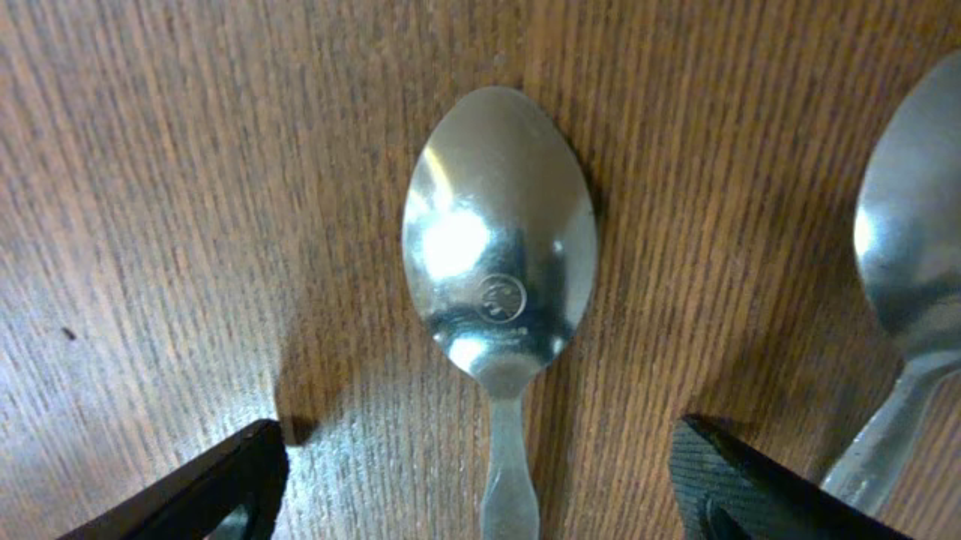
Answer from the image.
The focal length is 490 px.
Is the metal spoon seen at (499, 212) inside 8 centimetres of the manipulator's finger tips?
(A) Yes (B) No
A
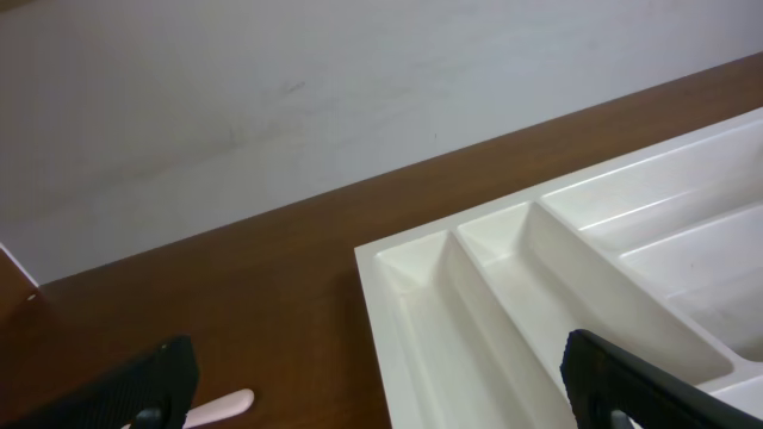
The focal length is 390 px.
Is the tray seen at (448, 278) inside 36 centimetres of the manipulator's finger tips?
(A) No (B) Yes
B
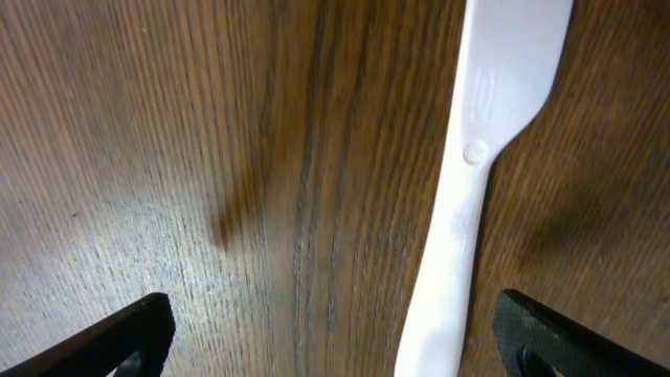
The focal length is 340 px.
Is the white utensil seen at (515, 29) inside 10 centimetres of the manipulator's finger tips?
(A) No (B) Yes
B
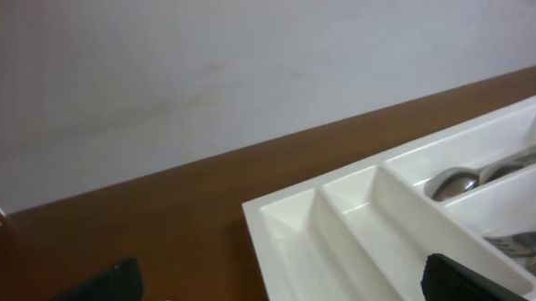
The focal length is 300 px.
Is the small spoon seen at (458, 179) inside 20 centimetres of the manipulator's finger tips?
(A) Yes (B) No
B
